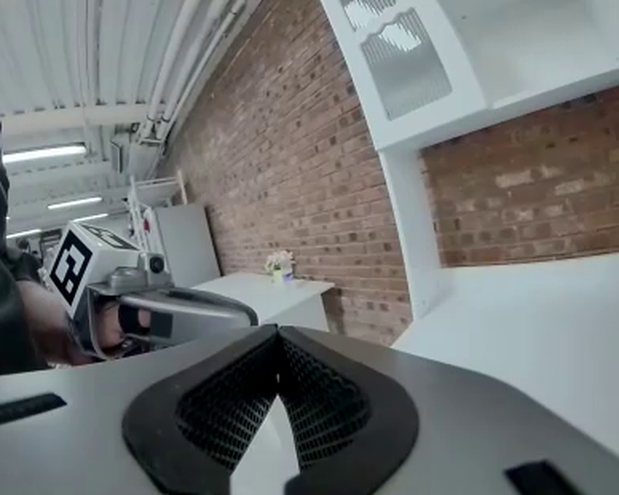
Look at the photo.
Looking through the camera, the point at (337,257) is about 1304 millimetres away.
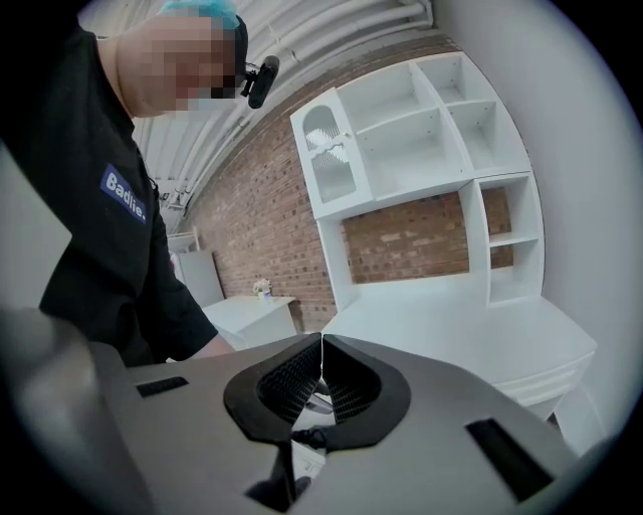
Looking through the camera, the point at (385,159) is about 715 millimetres away.
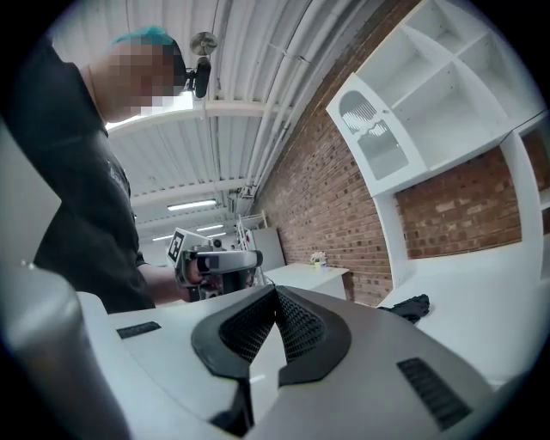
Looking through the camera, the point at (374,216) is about 855 millimetres away.
